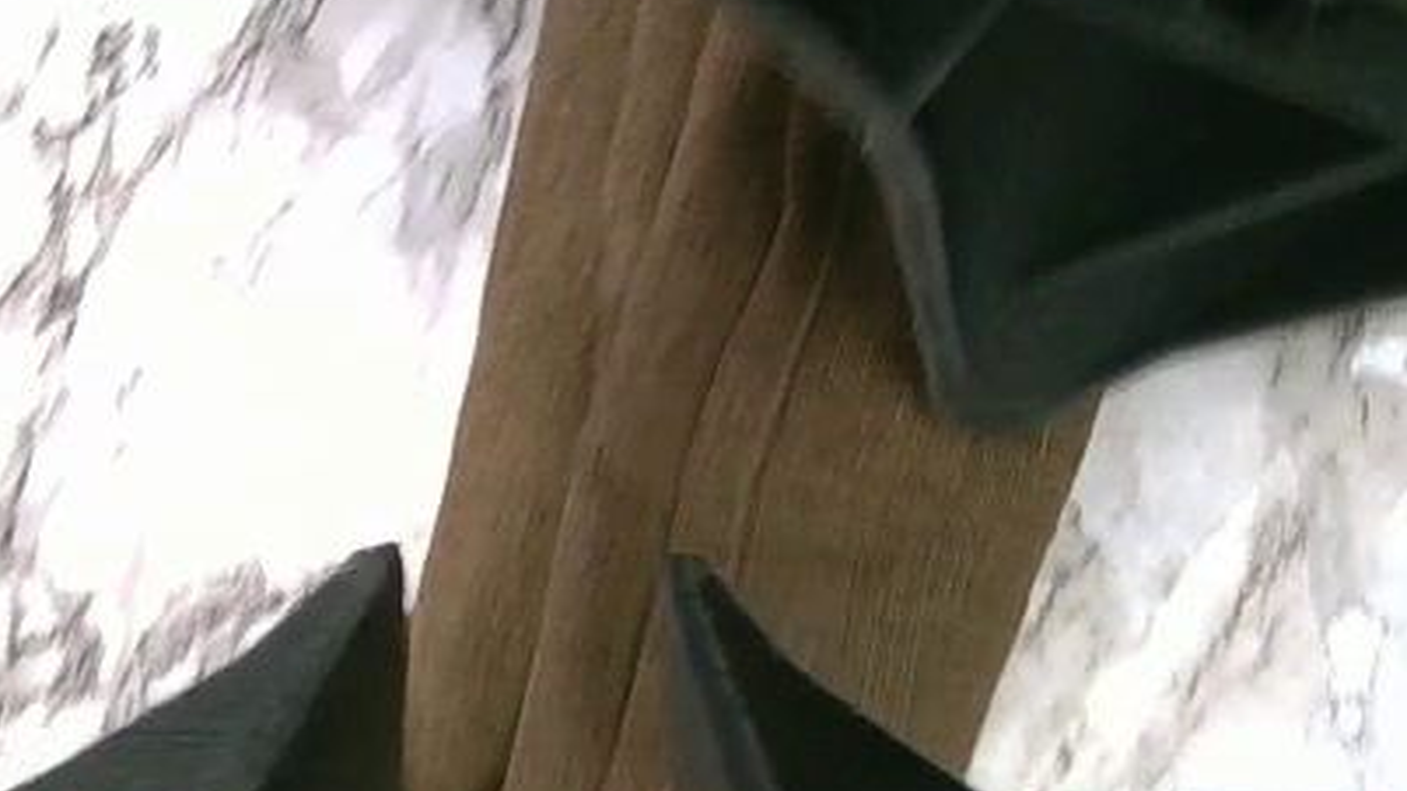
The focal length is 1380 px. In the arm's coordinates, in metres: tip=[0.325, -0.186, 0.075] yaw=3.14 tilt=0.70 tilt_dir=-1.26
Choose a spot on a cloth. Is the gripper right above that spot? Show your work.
Cloth: pixel (694, 376)
Spot straight below the gripper: (620, 483)
Gap right in the picture ~ 0.011 m
Gap up in the picture ~ 0.016 m
Picture right, in the arm's axes = (cos(yaw), sin(yaw)) = (cos(3.14), sin(3.14)) = (-1.000, 0.002)
Picture up, in the arm's axes = (-sin(yaw), cos(yaw)) = (-0.002, -1.000)
Move = gap right * picture right + gap up * picture up = 0.011 * (-1.000, 0.002) + 0.016 * (-0.002, -1.000) = (-0.011, -0.016) m
New position = tip + move = (0.325, -0.186) + (-0.011, -0.016) = (0.314, -0.202) m
Distance to move = sqrt((-0.011)**2 + (-0.016)**2) = 0.019 m
Lined up (within 0.02 m)? 0.019 < 0.02, so yes
